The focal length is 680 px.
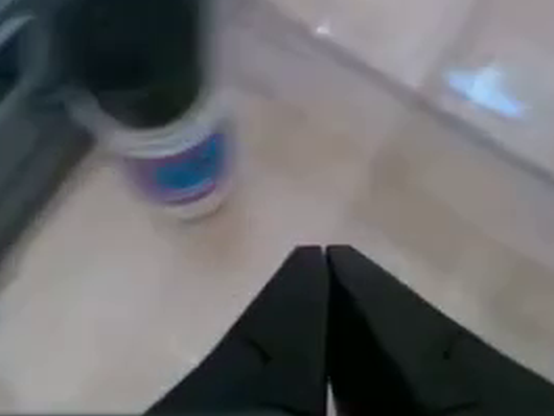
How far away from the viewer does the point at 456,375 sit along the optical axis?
0.066m

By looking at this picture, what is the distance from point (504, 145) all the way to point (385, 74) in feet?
0.201

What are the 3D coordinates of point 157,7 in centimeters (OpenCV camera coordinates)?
(-3.5, -5.8, 19.0)

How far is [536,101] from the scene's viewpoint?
30.4 centimetres

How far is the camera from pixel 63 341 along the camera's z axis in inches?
10.90

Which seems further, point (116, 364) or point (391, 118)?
point (391, 118)

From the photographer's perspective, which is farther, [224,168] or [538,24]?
[538,24]

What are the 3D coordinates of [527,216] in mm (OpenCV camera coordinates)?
(105, 3, 288)

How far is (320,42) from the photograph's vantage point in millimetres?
316

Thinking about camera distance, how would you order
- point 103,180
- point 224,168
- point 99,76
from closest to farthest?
1. point 99,76
2. point 224,168
3. point 103,180

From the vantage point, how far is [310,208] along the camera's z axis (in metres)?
0.291

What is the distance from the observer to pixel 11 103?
0.237 m

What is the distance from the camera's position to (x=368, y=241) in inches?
11.27

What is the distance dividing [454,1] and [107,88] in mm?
200

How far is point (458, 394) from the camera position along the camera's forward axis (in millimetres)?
63

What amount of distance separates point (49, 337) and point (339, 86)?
0.166m

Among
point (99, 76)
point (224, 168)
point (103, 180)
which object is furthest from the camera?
point (103, 180)

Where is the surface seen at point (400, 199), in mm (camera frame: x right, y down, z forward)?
(52, -4, 292)

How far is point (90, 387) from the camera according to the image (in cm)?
27.1

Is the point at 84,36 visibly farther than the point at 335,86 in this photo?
No

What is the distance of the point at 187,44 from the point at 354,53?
14.3 centimetres

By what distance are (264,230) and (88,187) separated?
3.16 inches

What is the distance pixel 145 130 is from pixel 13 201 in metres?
0.110
